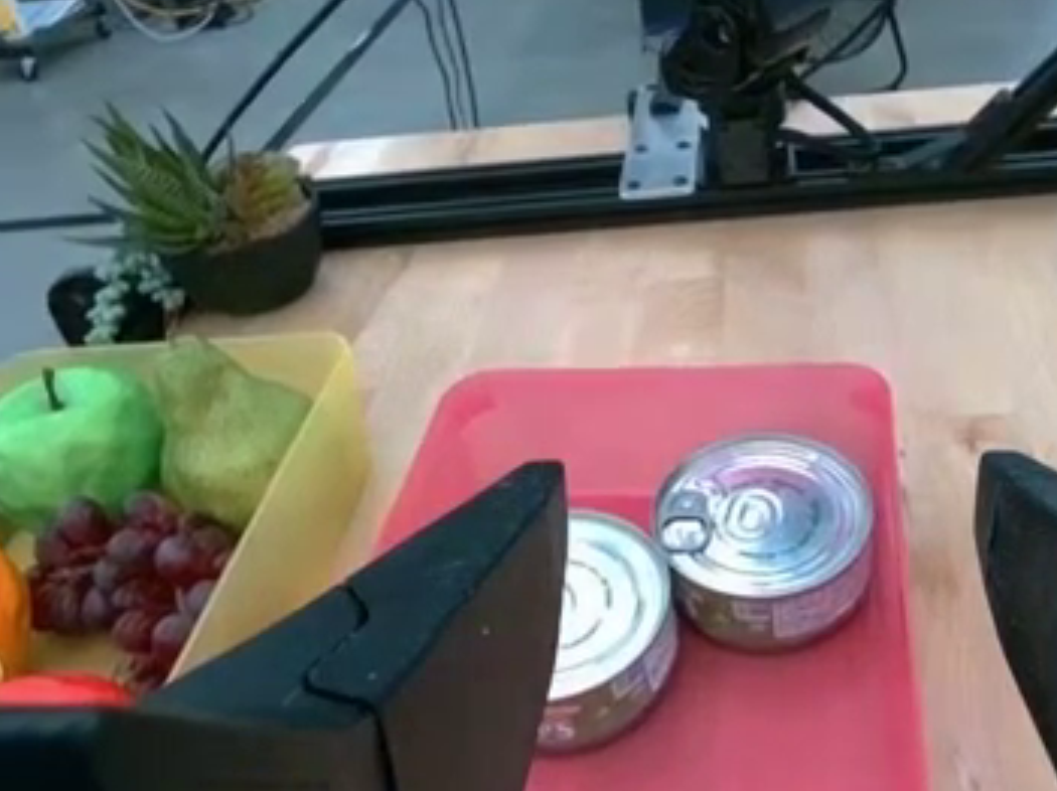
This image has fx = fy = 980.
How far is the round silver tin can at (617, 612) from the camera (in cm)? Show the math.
Actual span ≈ 7.8 cm
Endpoints: (599, 742), (630, 524)
Span in pixels = √((630 − 599)² + (742 − 524)²) = 220 px
Depth = focal length × actual span / span in pixels = 980 × 7.8 / 220 = 34.7 cm
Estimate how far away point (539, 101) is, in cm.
281.5
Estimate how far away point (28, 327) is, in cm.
230.8
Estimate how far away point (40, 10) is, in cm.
391.6
